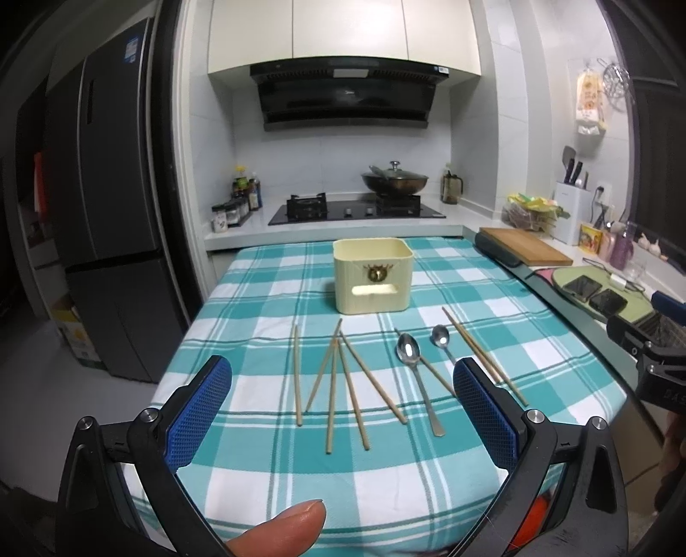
> I need the width of the cream utensil holder at pixel <372, 269>. Measure in metres.
About 0.155 m.
> Out of the cream utensil holder at pixel <372, 269> and the grey fridge at pixel <122, 219>, which is closer in?
The cream utensil holder.
> distance the grey fridge at pixel <122, 219> and the cream utensil holder at pixel <372, 269>
Measure in metres.
About 1.017 m.
